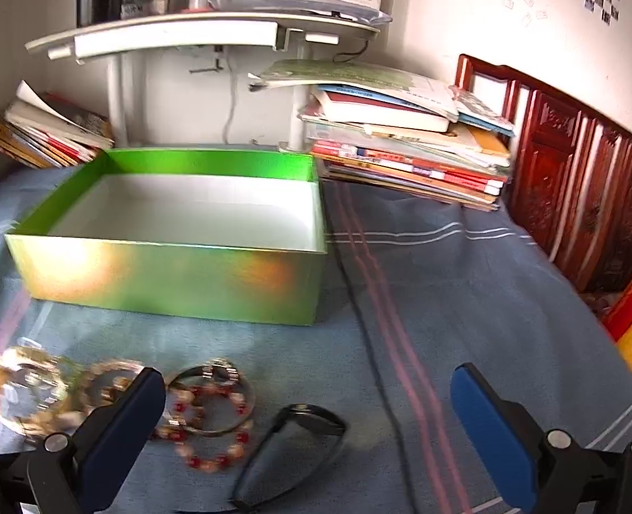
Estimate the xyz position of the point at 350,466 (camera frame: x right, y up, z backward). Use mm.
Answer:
(22, -128, -182)

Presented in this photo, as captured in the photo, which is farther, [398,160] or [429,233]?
[398,160]

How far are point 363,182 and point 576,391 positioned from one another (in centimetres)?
39.1

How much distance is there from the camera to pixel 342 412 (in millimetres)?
215

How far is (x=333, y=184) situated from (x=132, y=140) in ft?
1.514

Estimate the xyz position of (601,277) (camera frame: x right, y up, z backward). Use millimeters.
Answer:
(1053, -63, -936)

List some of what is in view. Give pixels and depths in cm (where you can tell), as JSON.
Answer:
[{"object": "box", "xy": [168, 276], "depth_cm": 23.7}, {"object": "bracelets", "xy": [207, 421]}]

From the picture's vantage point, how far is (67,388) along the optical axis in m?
0.169

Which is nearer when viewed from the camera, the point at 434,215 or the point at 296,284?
the point at 296,284

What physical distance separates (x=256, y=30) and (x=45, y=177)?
0.441 meters

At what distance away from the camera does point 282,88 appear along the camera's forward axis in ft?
2.011

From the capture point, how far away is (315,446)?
0.192 metres

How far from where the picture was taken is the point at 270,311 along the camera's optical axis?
0.263 metres

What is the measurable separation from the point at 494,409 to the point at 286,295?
0.628 ft

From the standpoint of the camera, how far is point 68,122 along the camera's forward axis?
0.454 meters

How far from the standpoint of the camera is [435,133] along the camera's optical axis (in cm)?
44.3

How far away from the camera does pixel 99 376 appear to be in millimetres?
205

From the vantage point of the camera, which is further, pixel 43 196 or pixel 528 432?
pixel 43 196
